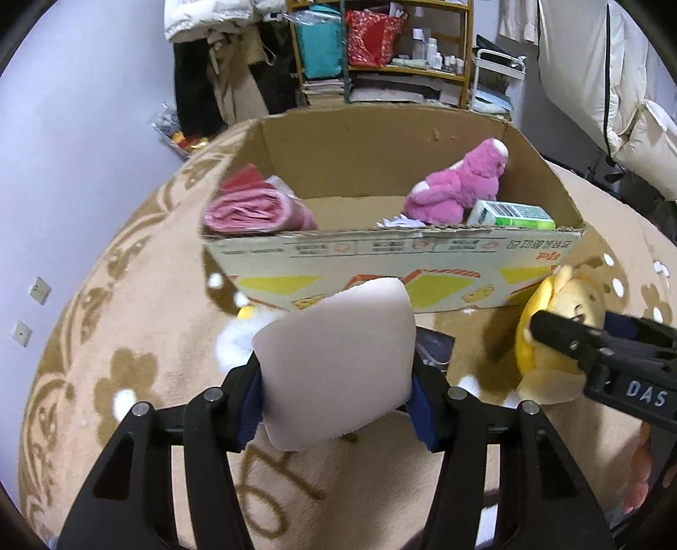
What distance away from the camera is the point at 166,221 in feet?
0.98

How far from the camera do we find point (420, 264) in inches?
5.63

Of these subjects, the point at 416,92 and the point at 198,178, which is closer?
the point at 198,178

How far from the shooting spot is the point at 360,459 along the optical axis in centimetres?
14.9

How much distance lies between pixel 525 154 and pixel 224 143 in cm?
51.2

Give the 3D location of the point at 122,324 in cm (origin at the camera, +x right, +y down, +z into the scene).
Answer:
(-23.3, 5.3, 21.3)

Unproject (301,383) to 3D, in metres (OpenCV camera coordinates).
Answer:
(-0.011, 0.036, 0.082)

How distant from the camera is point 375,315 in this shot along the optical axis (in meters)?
0.09

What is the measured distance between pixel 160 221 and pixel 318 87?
884 millimetres

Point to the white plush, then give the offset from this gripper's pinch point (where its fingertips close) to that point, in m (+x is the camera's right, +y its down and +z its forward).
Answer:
(237,338), offset (-0.082, 0.018, 0.076)

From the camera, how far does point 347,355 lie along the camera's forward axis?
8.4cm

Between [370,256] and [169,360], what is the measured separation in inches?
7.84

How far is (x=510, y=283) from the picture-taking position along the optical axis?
6.39 inches

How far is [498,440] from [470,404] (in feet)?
0.05

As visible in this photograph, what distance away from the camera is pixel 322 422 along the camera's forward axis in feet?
0.26

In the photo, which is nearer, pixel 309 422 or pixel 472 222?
pixel 309 422

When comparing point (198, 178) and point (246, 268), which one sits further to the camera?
point (198, 178)

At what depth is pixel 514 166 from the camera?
188 mm
